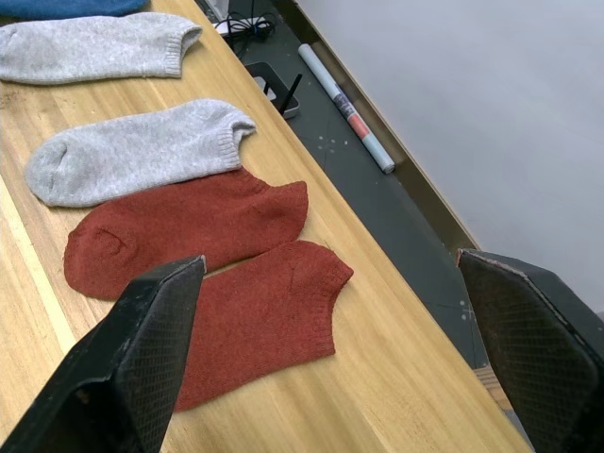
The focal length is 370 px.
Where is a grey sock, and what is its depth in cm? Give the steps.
Location: (92, 164)
Endpoints: (27, 181), (253, 123)
Apparent size = √((253 - 27)² + (181 - 123)²) = 233 px
Real size ≈ 19.3 cm
Distance from the camera = focal length · real size / apparent size = 370 · 19.3 / 233 = 30.6 cm
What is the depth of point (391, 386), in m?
0.267
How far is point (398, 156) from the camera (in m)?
1.201
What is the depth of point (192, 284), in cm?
9.4
